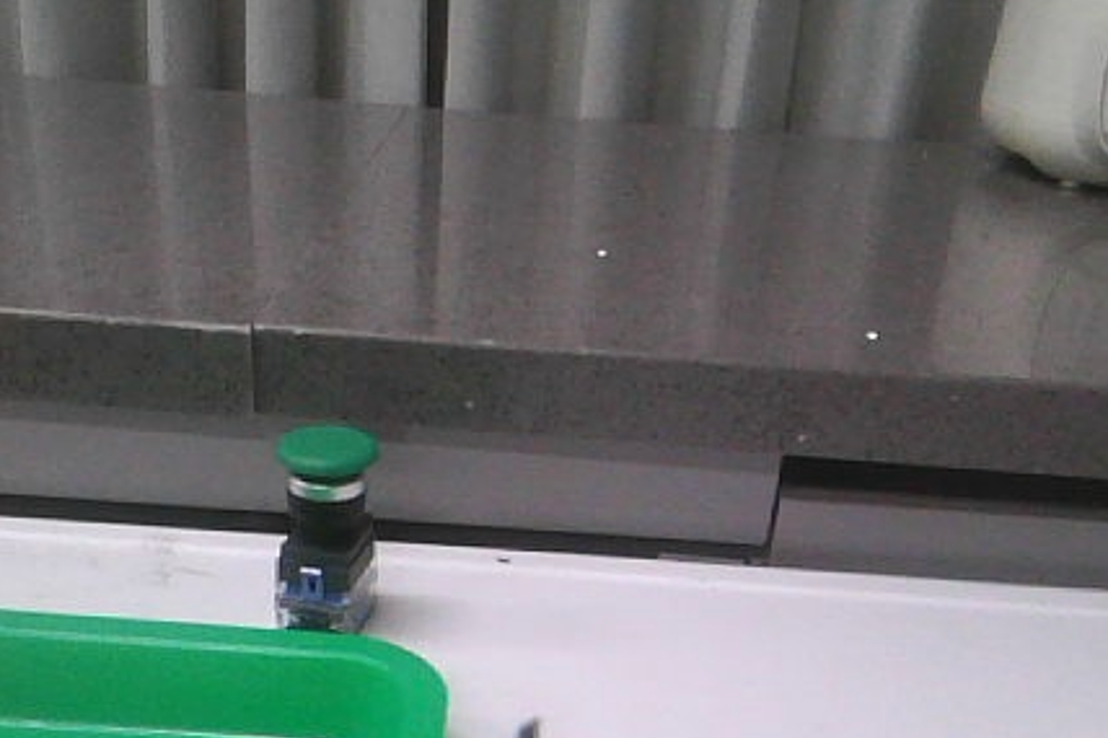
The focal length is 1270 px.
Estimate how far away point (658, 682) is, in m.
0.48
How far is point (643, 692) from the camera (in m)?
0.47
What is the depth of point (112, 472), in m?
0.56
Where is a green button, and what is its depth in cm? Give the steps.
Pixel: (311, 451)
Edge pixels: (278, 451), (379, 451)
Size in pixels = 379 − 278 = 101 px
Real size ≈ 3.6 cm
Depth = focal length × real size ÷ size in pixels = 1270 × 3.6 ÷ 101 = 45.3 cm
